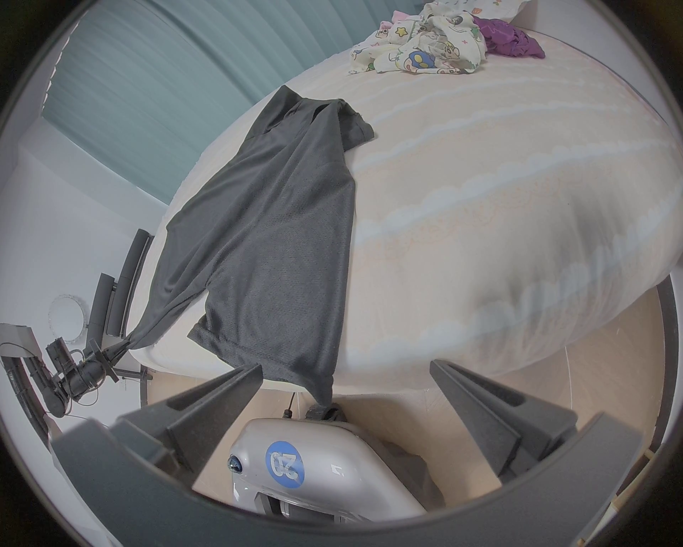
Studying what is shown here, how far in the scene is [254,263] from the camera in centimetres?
15.3

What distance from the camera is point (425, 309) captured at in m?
0.091

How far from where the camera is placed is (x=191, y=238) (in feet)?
0.942

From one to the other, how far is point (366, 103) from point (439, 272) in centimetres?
25.7

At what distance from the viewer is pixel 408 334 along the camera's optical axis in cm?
9.2

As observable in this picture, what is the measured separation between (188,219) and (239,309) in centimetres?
40.1

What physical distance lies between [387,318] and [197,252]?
245mm

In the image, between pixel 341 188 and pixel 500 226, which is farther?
pixel 341 188

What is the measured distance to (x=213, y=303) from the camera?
153 mm

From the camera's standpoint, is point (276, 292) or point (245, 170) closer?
point (276, 292)

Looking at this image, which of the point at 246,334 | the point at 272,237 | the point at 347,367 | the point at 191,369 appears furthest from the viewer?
the point at 191,369

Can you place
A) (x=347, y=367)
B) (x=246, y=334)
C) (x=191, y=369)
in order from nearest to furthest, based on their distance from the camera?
(x=347, y=367) < (x=246, y=334) < (x=191, y=369)

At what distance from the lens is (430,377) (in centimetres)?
9.1

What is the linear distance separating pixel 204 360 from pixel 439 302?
0.238 metres

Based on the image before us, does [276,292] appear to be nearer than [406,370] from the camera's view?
No

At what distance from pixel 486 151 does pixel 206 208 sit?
0.427 meters

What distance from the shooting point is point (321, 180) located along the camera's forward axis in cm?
14.6

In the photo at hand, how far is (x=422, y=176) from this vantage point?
0.383 feet

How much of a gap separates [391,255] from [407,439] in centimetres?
53.9

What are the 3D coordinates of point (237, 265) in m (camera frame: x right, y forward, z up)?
(-0.100, 0.165, 0.008)

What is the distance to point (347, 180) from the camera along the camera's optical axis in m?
0.139

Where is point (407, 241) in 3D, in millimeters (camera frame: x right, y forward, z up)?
(40, 106, 19)

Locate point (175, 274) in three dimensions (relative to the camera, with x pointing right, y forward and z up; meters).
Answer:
(-0.288, 0.254, -0.001)
